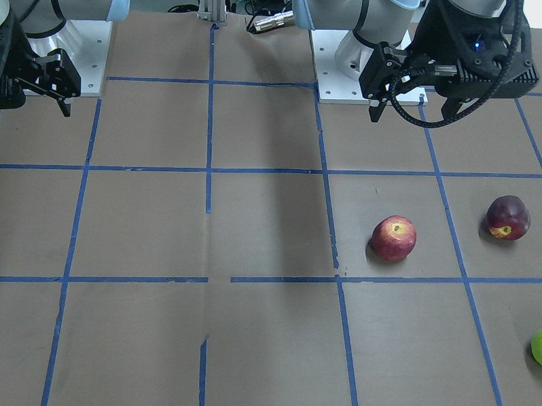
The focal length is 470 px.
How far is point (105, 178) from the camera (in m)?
0.95
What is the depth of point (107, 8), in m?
0.94
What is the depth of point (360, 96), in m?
1.08
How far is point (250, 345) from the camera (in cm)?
79.7
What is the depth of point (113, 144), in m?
0.99
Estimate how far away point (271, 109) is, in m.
1.05
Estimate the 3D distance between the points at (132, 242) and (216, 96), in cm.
39.5
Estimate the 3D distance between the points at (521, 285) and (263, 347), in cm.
49.5
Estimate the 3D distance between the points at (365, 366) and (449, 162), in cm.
48.1
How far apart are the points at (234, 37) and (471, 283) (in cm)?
77.2
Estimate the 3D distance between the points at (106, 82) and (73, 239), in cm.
39.0
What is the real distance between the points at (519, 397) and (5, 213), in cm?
96.3
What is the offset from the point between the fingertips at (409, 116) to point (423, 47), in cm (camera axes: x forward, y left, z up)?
-11.0, 2.5, 4.7
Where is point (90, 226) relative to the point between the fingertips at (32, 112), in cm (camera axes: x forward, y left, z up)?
26.5, 0.8, -16.2
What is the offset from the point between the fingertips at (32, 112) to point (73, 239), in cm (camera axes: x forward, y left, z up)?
25.2, 3.6, -18.6
